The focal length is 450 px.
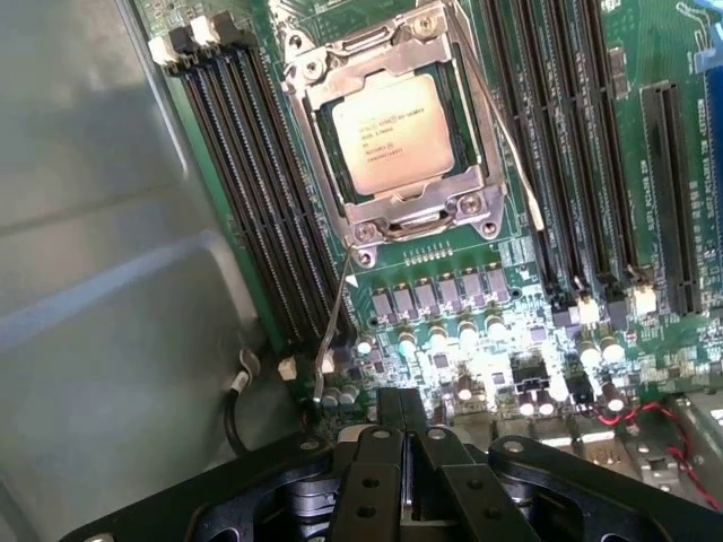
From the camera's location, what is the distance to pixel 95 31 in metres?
0.165

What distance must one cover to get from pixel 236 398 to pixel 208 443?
24 millimetres

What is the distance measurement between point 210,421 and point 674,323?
0.651 feet

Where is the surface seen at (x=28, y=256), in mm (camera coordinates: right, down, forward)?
(-93, -5, 123)

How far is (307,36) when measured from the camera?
0.579 feet

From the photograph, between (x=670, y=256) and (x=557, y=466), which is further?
(x=670, y=256)

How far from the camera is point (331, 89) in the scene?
17.5 cm

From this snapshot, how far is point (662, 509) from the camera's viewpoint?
77mm

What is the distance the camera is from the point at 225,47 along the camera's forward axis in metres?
0.172

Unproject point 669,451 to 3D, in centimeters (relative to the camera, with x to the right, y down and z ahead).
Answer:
(13.2, 7.5, 18.8)

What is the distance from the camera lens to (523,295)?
7.65 inches

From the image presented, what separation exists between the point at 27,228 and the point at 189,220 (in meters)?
0.073

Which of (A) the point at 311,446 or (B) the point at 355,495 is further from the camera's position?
(A) the point at 311,446

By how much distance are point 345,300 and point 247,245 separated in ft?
0.173

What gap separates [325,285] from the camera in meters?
0.210

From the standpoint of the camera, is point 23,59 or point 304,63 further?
point 304,63

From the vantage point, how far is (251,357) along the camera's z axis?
21.6 cm

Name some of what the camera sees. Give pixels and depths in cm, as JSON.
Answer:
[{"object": "silvery cpu cover", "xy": [397, 207], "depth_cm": 18.5}, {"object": "grey case wall", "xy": [103, 282], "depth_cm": 14.6}]
